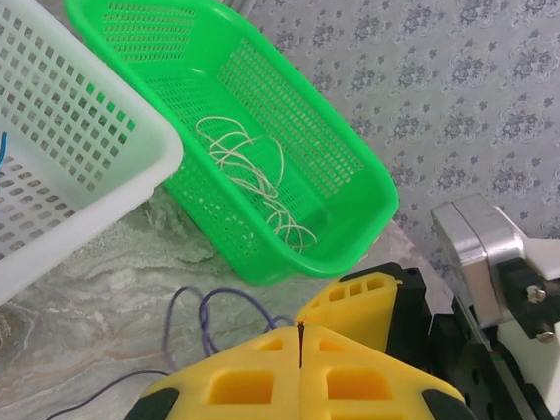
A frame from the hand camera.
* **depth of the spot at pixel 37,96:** 31.7cm
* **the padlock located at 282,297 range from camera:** no padlock in this image
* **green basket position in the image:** 321,111
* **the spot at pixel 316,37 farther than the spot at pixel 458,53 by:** 13.0cm
